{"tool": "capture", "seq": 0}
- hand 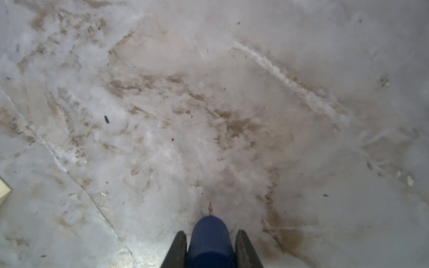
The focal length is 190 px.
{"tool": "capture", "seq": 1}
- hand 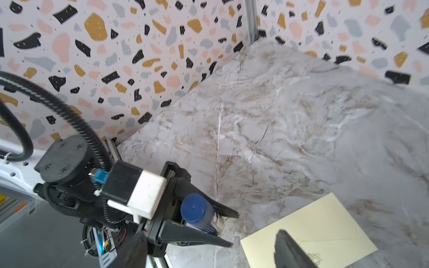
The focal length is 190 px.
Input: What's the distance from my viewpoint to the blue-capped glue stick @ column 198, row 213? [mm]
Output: 176
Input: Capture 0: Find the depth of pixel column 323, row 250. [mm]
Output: 101
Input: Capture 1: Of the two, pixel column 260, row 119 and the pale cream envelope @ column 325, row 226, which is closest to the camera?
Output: pale cream envelope @ column 325, row 226
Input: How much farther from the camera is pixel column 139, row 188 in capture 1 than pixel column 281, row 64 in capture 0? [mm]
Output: 62
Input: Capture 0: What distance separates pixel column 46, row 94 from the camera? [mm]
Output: 112
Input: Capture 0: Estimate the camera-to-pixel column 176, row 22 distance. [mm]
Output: 104
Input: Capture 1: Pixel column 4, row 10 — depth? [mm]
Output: 427
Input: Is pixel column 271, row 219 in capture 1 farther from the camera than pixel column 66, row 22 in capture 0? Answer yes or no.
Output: yes
